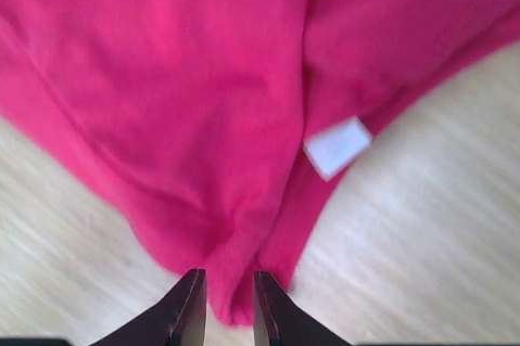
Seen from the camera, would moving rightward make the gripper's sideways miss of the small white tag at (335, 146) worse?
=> no
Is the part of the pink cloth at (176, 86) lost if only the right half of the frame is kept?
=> yes
